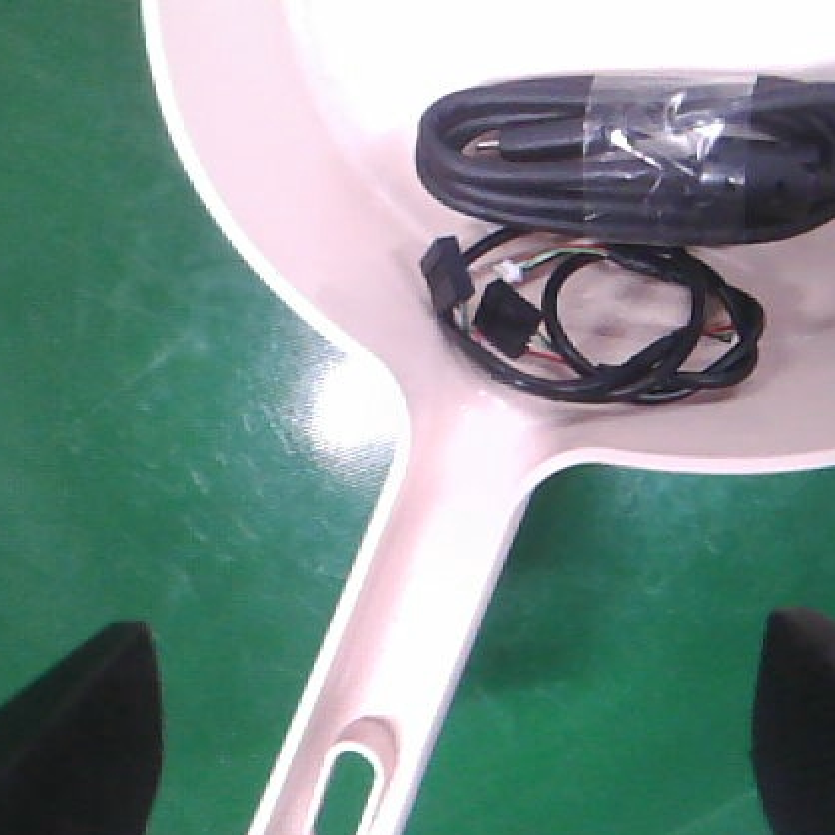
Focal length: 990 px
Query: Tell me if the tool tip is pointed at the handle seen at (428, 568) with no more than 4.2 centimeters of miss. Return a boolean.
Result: true
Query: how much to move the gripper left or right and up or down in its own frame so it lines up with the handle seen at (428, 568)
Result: left: 0.5 centimeters, then down: 2.9 centimeters
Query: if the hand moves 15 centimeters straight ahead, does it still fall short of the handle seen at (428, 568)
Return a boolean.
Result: false
